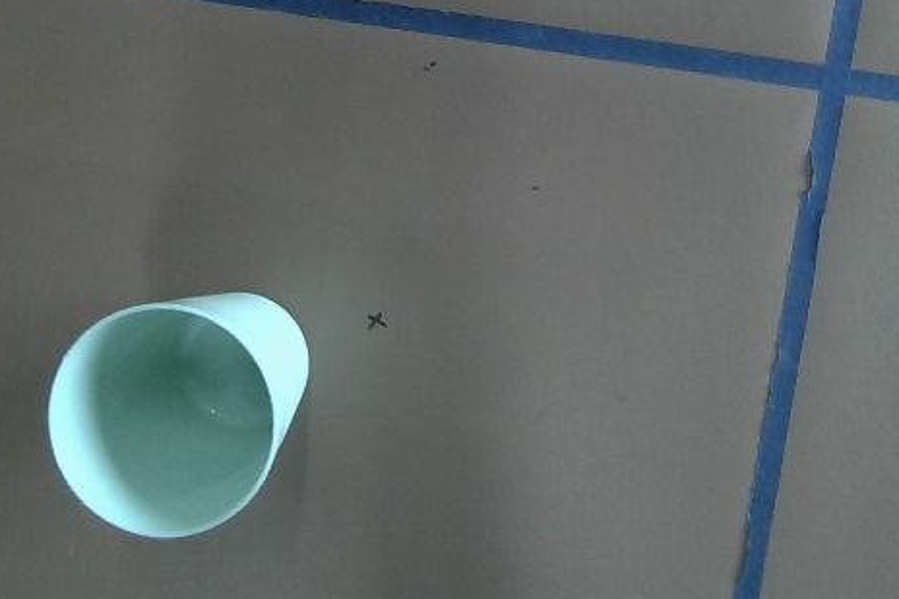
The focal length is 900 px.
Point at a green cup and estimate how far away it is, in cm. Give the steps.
Position in the image: (175, 396)
Edges: (166, 303), (197, 532)
Apparent size = √((197 − 166)² + (532 − 303)²) = 231 px
Actual size ≈ 8.5 cm
Distance from the camera = focal length × actual size / apparent size = 900 × 8.5 / 231 = 33.1 cm
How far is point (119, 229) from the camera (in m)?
0.373
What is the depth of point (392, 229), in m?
0.365
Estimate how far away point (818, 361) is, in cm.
35.6
